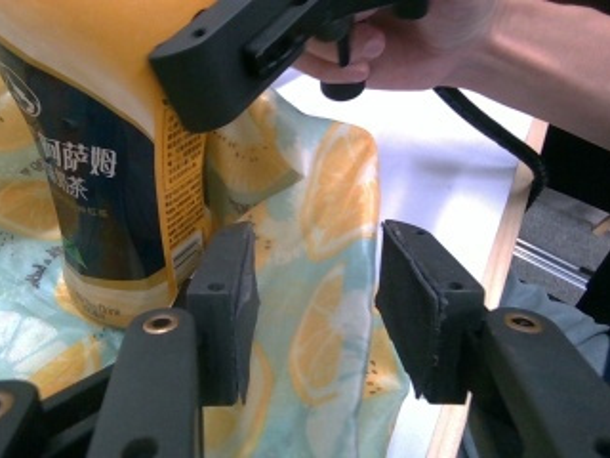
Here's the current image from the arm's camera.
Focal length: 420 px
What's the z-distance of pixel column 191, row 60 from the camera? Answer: 8.8 centimetres
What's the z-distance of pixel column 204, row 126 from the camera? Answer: 9.9 centimetres
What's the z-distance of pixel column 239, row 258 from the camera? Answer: 8.5 centimetres
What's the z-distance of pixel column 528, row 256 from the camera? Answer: 131.0 centimetres
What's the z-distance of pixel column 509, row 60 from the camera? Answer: 22.2 centimetres
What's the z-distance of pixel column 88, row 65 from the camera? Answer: 9.2 centimetres
